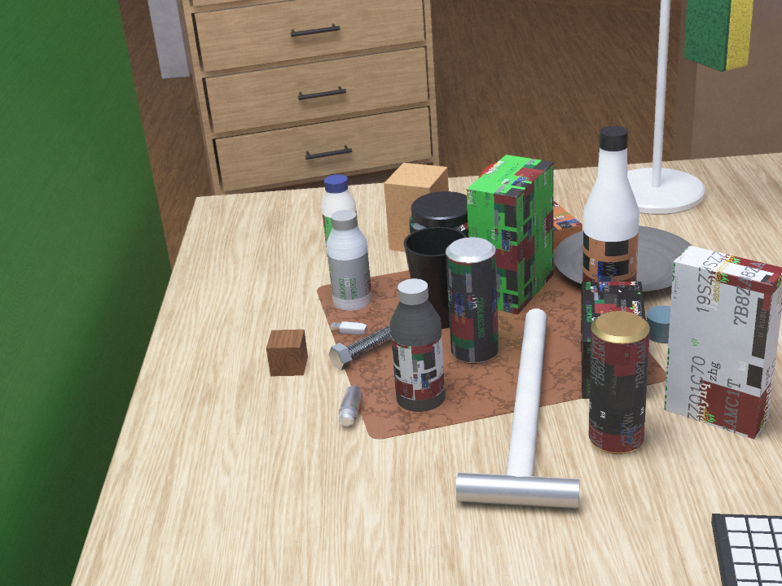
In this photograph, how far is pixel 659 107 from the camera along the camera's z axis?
146.0 centimetres

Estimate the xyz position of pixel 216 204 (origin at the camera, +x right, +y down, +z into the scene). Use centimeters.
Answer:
(-26.0, -13.2, 161.2)

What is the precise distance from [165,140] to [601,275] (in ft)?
8.63

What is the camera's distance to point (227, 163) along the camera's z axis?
2.73 meters

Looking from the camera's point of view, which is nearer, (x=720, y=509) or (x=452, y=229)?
(x=720, y=509)

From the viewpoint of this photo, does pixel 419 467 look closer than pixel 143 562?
No

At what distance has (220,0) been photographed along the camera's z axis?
253.1 cm

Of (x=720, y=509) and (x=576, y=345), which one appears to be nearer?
(x=720, y=509)

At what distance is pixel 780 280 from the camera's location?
3.206 feet

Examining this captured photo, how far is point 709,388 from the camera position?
1.05 m

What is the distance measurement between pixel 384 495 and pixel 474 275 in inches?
10.11

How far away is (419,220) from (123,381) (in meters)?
0.43

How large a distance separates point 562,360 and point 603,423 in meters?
0.17

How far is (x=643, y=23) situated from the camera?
4.33 m

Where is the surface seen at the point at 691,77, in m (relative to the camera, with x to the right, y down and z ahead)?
(0.714, -0.512, 2.575)

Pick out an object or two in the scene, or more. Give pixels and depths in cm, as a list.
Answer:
- bottle [611,215]: 116.0 cm

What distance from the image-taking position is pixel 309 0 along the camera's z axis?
257.9 cm

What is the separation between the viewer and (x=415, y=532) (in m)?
0.97
